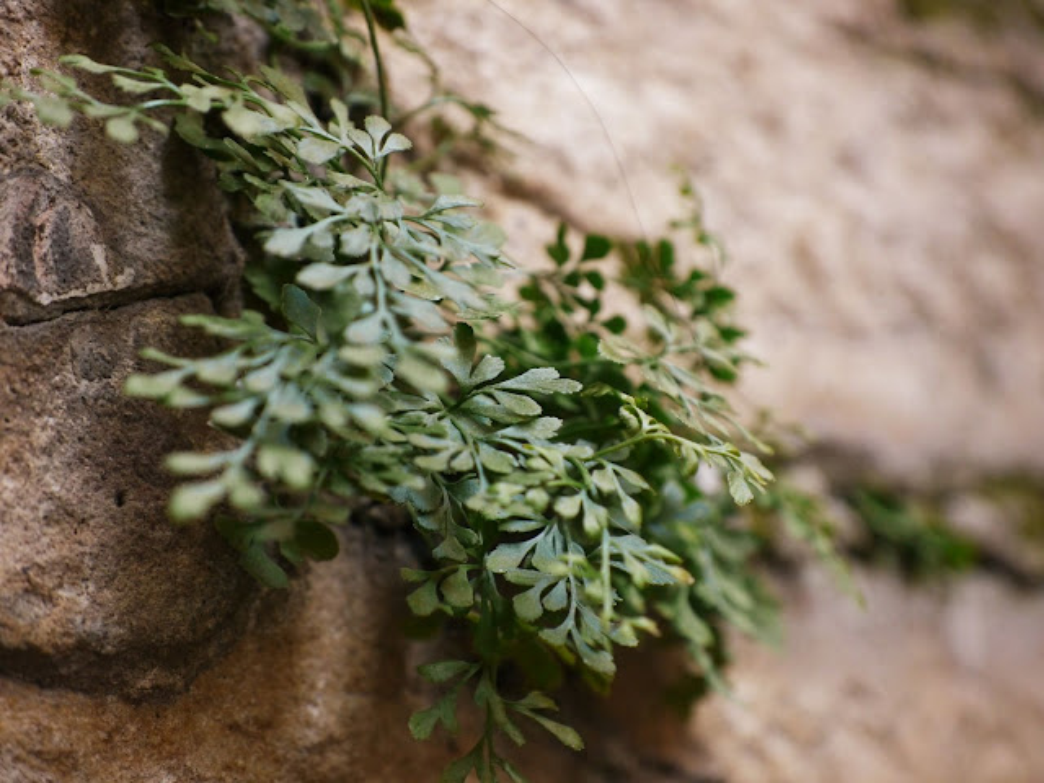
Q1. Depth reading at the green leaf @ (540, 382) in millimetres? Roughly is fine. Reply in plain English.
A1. About 155 mm.

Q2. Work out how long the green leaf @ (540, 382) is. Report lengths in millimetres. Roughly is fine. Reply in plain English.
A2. My estimate is 11 mm.

